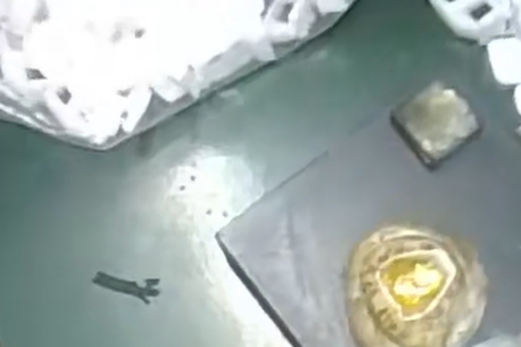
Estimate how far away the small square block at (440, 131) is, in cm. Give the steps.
Edges: (407, 145), (468, 101)
Actual size ≈ 2.3 cm
Size in pixels = √((468 - 407)² + (145 - 101)²) = 75 px
Focal length ≈ 880 px
Distance from the camera = focal length × actual size / size in pixels = 880 × 2.3 / 75 = 27.0 cm
